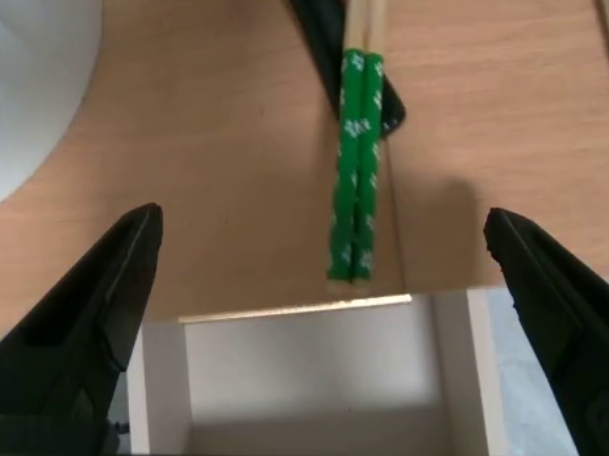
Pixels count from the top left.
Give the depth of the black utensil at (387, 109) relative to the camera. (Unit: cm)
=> About 14.4 centimetres
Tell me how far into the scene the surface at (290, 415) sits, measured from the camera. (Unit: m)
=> About 0.483 metres
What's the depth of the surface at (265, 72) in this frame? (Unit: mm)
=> About 152 millimetres
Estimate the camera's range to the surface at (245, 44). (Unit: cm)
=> About 15.4 centimetres
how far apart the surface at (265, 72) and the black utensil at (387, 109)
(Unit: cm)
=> About 4.5 centimetres
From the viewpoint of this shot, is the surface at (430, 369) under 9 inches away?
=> No
